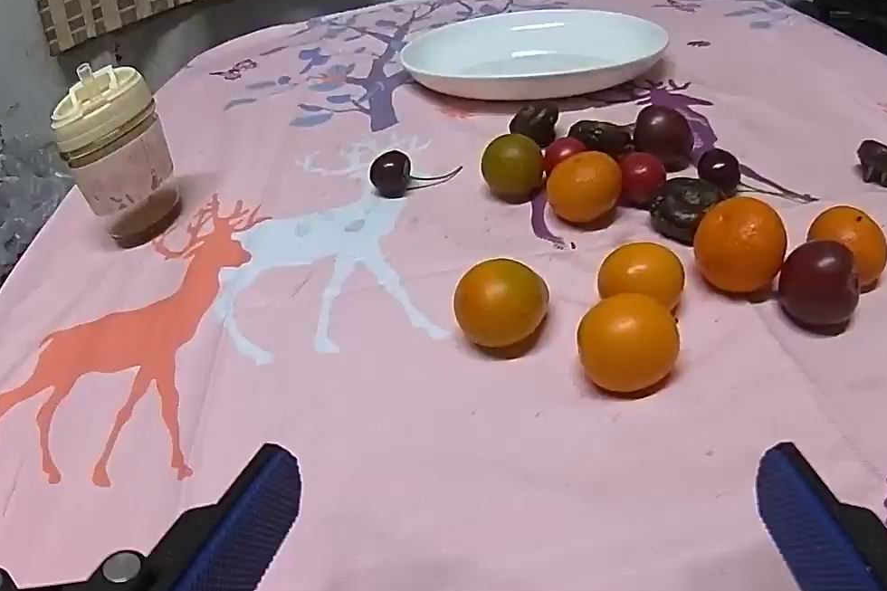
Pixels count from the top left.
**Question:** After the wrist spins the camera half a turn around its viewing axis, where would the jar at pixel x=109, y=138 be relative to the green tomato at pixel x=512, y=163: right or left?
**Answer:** Right

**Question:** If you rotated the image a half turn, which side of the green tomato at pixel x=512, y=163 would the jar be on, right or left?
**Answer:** Right

